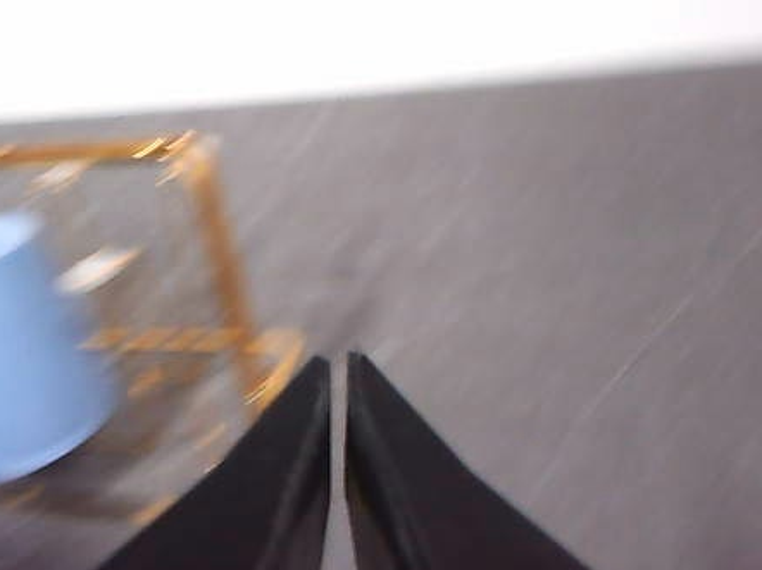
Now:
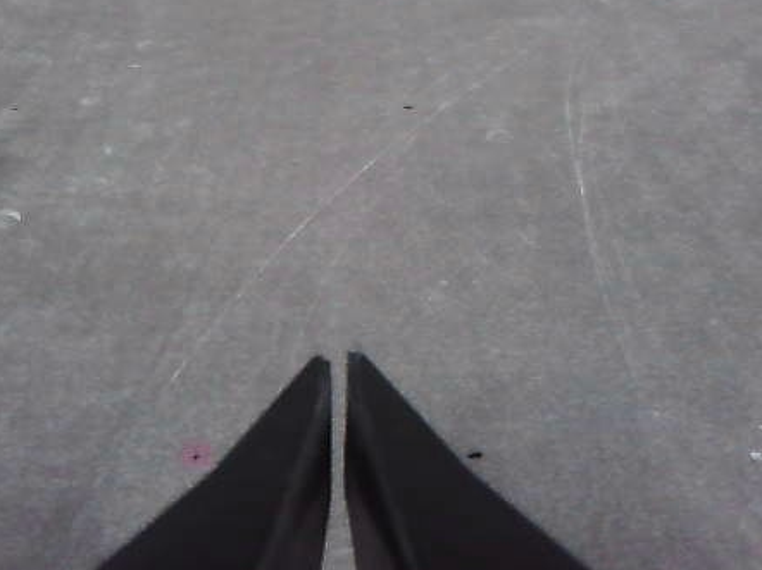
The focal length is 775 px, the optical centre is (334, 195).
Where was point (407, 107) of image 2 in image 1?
[730, 230]
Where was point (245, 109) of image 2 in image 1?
[571, 241]
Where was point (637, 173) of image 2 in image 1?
out of view
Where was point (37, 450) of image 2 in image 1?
hidden
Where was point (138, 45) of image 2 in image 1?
[469, 177]
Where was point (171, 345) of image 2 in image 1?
[532, 478]
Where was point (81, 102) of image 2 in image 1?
[430, 238]
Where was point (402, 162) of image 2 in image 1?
[730, 299]
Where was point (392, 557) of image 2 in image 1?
on the gripper
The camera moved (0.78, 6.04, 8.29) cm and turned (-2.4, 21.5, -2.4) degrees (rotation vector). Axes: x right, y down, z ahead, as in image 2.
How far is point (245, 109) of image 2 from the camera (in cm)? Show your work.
In image 1: (571, 241)
Lens distortion: small
Without the rotation = (571, 241) rotated by (2.4, -21.5, 2.4) degrees = (272, 210)
Disparity in y = 210 - 109 = 101 px
Pixels from centre = 210 - 195 = 15 px
Depth = (focal length * move down - pixels from centre * move ahead) / disparity = (775 * 6.04 - 15 * 8.29) / 101 = (4681 - 124.35) / 101 = 4556.65 / 101 = 45.1 cm
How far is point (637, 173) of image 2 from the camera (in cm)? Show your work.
In image 1: out of view, so can't triangulate
Depth ≈ 39.3 cm
